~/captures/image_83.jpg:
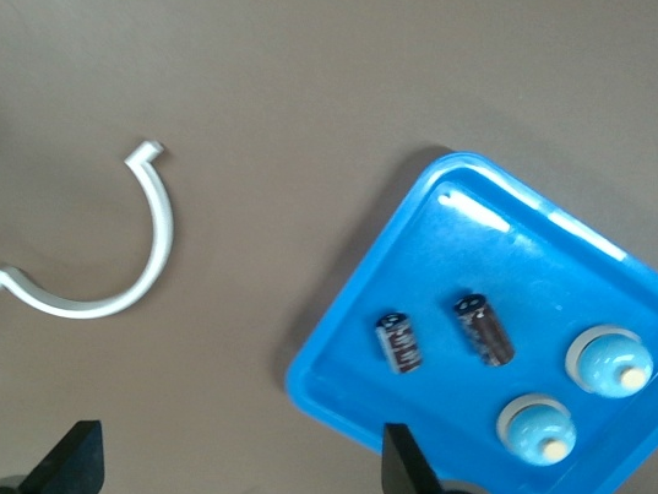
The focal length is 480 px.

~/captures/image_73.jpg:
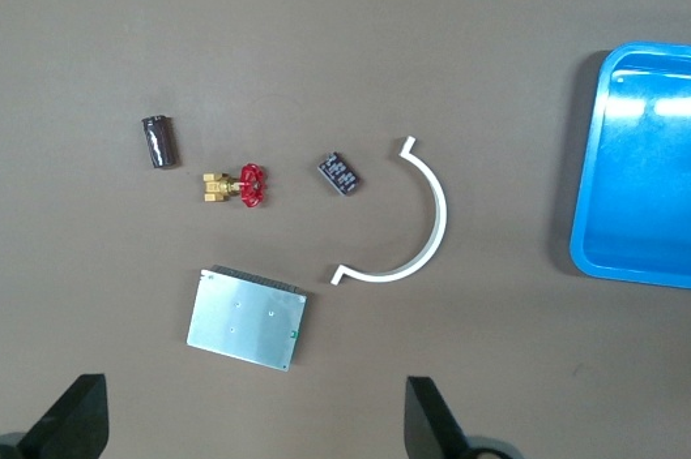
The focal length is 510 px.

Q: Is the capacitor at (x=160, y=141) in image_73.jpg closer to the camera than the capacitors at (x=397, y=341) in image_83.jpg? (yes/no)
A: no
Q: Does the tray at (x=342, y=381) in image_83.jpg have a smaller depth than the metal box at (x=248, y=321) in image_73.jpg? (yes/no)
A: yes
